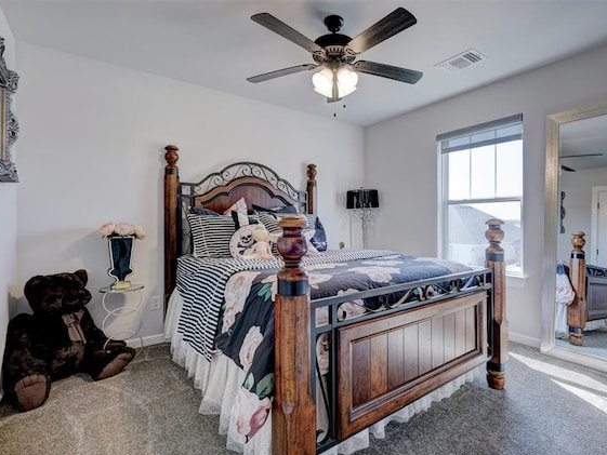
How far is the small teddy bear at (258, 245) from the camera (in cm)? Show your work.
Endpoints: (258, 224), (258, 259)
Actual size ≈ 28.8 cm
Size in the image = 259 - 224 = 35 px
Focal length ≈ 320 px
Depth = focal length · actual size / size in the image = 320 · 28.8 / 35 = 263.3 cm
